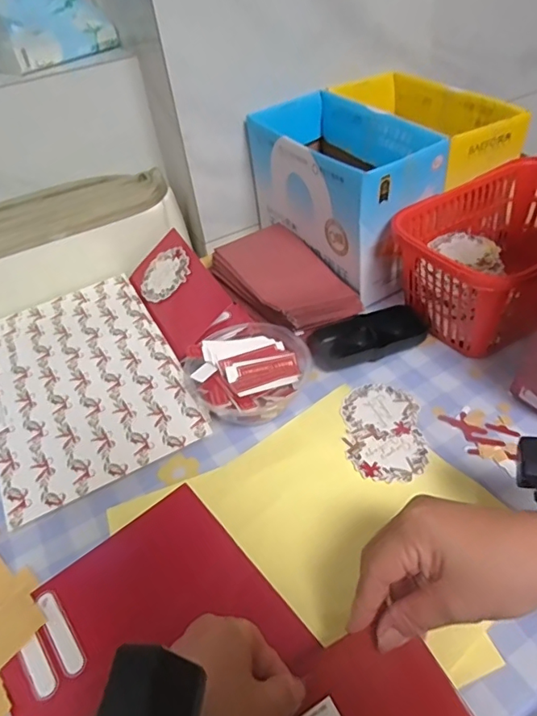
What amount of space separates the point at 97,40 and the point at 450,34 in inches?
22.62

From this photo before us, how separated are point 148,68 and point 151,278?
0.801ft

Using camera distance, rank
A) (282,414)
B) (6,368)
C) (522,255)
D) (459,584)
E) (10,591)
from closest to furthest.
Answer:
(459,584), (10,591), (282,414), (6,368), (522,255)

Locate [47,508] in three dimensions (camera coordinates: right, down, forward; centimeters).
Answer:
(-17.7, 12.0, 40.8)

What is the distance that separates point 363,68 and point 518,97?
1.618 ft

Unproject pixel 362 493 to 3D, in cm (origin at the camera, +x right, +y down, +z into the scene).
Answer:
(7.5, 10.8, 40.2)

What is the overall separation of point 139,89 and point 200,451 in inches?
18.05

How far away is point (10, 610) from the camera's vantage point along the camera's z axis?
1.203ft

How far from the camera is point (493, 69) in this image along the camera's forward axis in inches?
35.76

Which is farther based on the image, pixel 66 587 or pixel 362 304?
pixel 362 304

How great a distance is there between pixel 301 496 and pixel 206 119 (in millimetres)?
443

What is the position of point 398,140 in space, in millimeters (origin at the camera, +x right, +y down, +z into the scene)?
(140, -233, 546)

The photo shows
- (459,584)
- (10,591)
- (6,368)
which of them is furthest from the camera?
(6,368)

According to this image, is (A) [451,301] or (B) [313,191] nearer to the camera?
(A) [451,301]

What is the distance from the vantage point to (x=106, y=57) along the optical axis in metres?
0.628

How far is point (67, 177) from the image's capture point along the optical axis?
650 millimetres

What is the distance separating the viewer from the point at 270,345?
1.613 ft

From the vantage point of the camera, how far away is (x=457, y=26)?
831mm

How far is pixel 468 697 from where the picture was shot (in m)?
0.303

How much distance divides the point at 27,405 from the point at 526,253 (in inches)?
22.87

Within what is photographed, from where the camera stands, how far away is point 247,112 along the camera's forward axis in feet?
2.007

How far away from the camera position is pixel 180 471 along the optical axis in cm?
44.2
